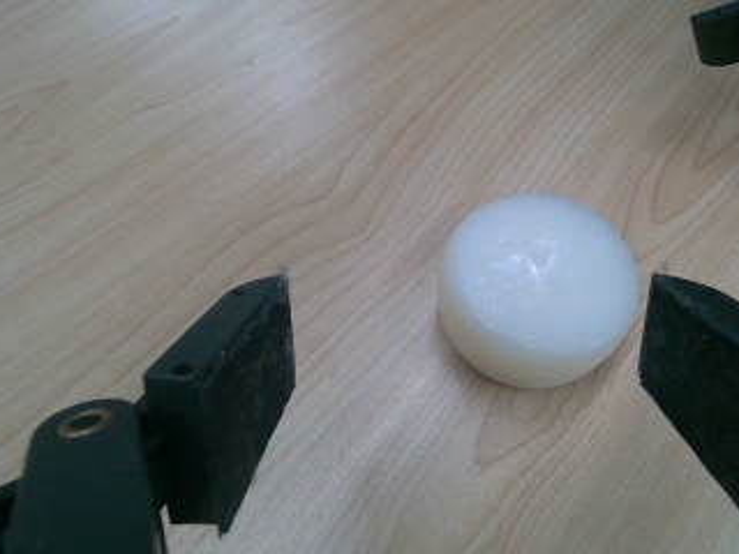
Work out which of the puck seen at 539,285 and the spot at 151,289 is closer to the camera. The puck seen at 539,285.
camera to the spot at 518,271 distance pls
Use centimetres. Around 15.4 centimetres.
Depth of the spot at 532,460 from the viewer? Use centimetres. Around 16.1 centimetres.
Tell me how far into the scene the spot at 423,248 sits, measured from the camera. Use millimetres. Around 205 millimetres.
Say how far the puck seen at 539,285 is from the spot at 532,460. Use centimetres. Around 5.9 centimetres.
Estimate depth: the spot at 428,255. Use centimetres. Around 20.3 centimetres.
